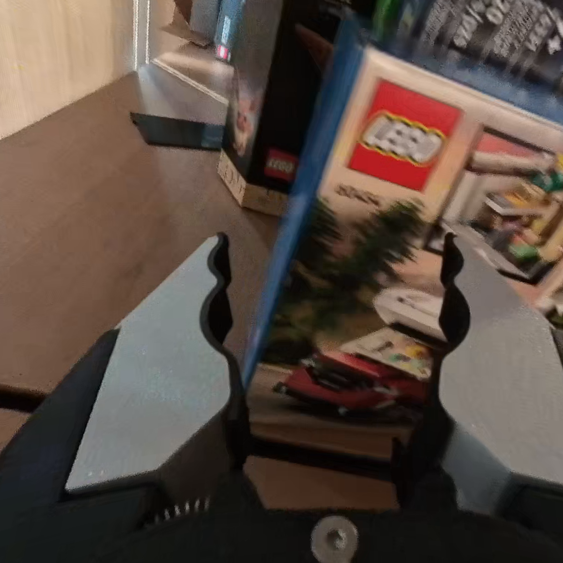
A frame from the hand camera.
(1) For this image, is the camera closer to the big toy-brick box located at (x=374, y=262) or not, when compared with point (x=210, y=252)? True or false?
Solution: false
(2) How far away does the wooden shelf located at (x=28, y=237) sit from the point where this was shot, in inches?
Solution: 13.0 in
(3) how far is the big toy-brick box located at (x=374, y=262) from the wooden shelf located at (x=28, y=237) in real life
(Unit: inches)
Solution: 11.4 in
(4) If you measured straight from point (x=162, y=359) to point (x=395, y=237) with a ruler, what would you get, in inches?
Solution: 4.0 in
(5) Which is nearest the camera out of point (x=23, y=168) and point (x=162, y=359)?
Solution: point (x=162, y=359)
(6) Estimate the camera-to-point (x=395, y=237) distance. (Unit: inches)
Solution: 5.9 in
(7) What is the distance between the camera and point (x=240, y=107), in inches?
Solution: 15.8 in
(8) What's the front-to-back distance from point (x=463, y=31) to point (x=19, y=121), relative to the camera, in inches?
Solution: 11.0 in
